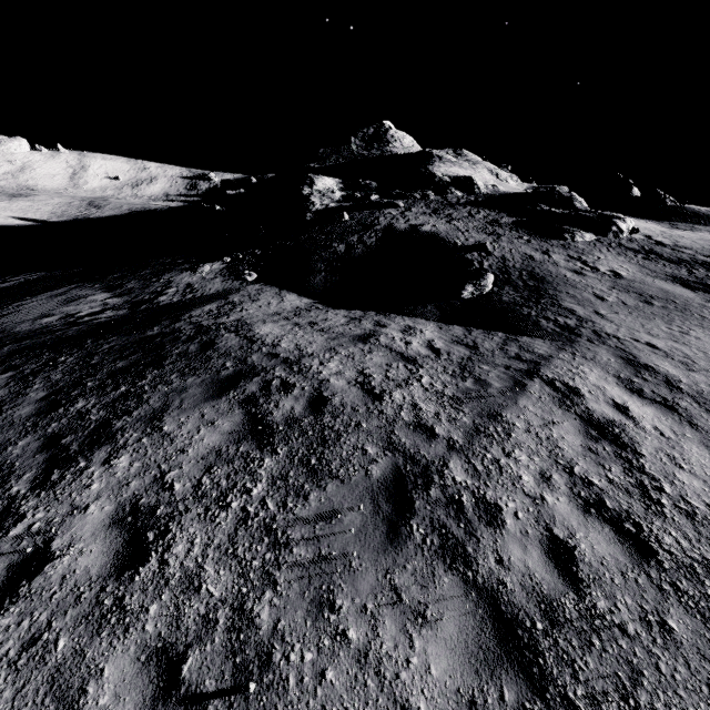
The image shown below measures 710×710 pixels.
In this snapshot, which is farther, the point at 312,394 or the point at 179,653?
the point at 312,394

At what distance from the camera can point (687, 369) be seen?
830 cm

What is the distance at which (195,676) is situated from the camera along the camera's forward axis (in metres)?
3.04

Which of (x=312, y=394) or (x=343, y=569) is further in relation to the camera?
(x=312, y=394)

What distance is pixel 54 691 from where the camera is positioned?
2.91 m

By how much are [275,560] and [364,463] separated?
175cm

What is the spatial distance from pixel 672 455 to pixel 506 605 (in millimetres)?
4357

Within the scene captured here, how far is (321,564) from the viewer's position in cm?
389

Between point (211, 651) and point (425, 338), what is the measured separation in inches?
327

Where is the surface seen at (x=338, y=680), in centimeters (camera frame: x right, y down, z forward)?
(-14, 280, 305)

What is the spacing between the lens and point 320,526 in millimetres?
4293

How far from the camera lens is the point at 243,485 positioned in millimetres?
4820

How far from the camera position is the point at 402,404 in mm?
6477

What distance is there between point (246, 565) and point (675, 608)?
452cm

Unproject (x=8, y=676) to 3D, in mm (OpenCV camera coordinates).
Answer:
(-2914, 2700, 2984)

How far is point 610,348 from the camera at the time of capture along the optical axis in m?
9.20

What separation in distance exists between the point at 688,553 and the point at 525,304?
371 inches

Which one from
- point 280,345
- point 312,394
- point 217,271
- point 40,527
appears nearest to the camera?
point 40,527

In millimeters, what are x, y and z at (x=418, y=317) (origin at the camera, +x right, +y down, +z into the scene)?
(2240, -1305, 12469)

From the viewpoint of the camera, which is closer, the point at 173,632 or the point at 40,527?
the point at 173,632

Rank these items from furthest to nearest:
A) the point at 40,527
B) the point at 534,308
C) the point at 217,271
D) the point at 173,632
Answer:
1. the point at 217,271
2. the point at 534,308
3. the point at 40,527
4. the point at 173,632

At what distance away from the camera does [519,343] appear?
9625 mm

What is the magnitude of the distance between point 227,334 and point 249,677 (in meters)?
7.89
